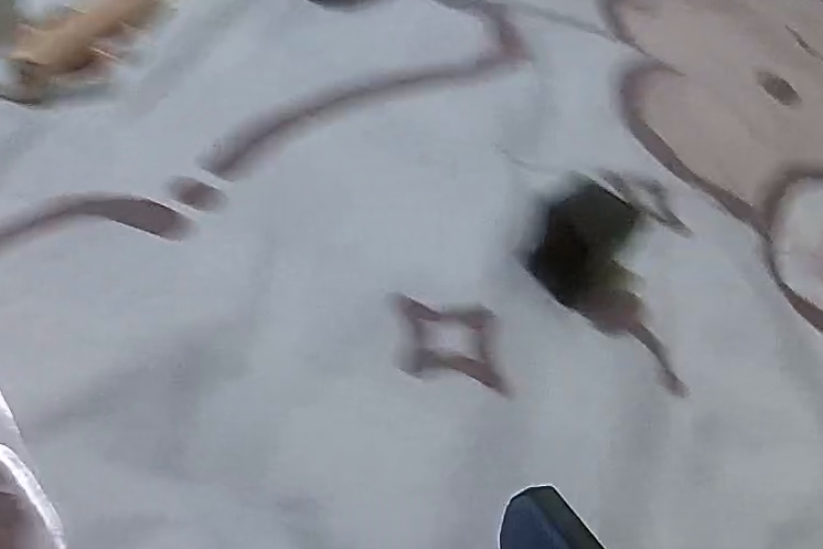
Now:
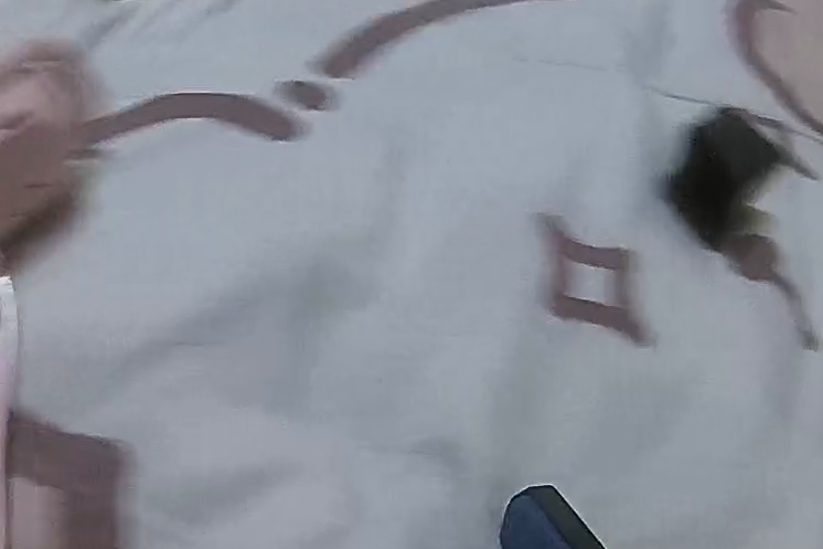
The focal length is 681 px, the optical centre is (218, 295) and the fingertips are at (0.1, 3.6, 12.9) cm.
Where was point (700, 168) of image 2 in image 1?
[557, 239]
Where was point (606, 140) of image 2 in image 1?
[475, 216]
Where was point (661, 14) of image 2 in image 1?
[544, 91]
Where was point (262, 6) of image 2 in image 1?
[165, 106]
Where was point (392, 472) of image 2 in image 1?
[261, 523]
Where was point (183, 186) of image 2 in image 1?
[81, 281]
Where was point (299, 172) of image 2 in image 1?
[183, 264]
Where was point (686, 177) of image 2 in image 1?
[544, 248]
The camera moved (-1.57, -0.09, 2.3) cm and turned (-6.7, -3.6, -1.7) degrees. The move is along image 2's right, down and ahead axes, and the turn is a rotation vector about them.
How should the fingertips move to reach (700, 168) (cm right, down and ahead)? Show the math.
Same point in image 1: (557, 239)
Lens distortion: too large to triangulate
Estimated depth ≈ 13.2 cm
Right of the camera ≈ 11.6 cm
Down from the camera ≈ -3.1 cm
Offset = (right, down, depth) - fingertips = (11.6, -3.1, 13.2) - (0.1, 3.6, 12.9) = (11.5, -6.7, 0.3) cm
Between the fingers? no
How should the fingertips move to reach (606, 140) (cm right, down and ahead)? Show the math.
Same point in image 1: (475, 216)
Lens distortion: too large to triangulate
Estimated depth ≈ 16.0 cm
Right of the camera ≈ 10.5 cm
Down from the camera ≈ -4.2 cm
Offset = (right, down, depth) - fingertips = (10.5, -4.2, 16.0) - (0.1, 3.6, 12.9) = (10.4, -7.8, 3.1) cm
Between the fingers? no
